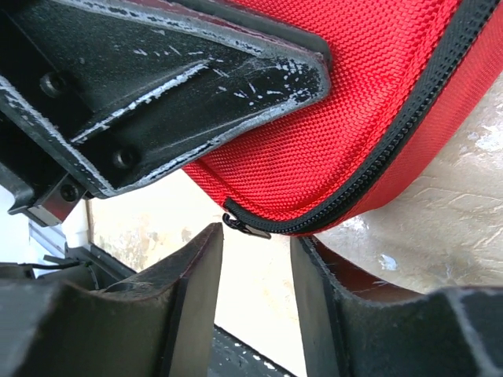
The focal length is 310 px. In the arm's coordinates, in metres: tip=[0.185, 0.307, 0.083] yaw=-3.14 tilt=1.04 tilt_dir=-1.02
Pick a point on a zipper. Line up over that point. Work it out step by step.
Zipper: at (472, 15)
Going straight down, the gripper lands at: (325, 217)
Error right in the picture ~ 0.088 m
Error up in the picture ~ 0.063 m
Picture right, in the arm's axes = (cos(yaw), sin(yaw)) = (cos(-3.14), sin(-3.14)) = (-1.000, -0.002)
Picture up, in the arm's axes = (-sin(yaw), cos(yaw)) = (0.002, -1.000)
Move = error right * picture right + error up * picture up = 0.088 * (-1.000, -0.002) + 0.063 * (0.002, -1.000) = (-0.088, -0.063) m
Goal = tip + move = (0.185, 0.307) + (-0.088, -0.063) = (0.097, 0.244) m
Distance to move = sqrt((-0.088)**2 + (-0.063)**2) = 0.108 m
Lined up before moving (within 0.02 m)? 0.108 >= 0.02, so no
